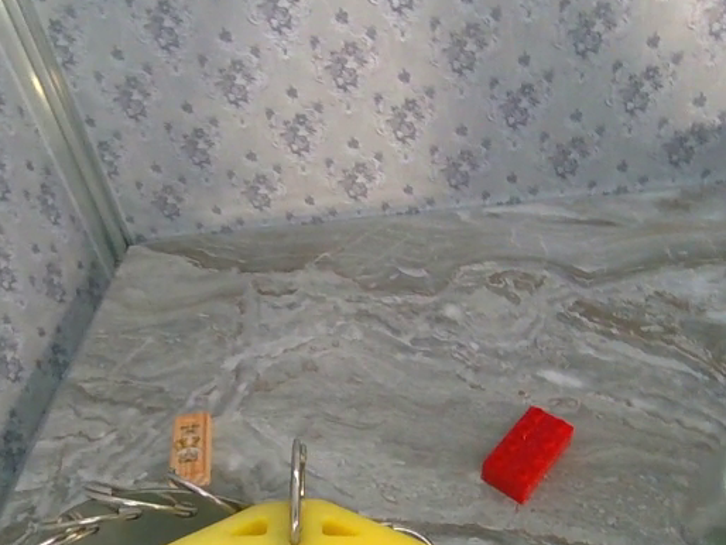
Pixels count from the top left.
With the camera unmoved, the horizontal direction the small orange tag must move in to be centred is right.
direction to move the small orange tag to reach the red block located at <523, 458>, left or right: right
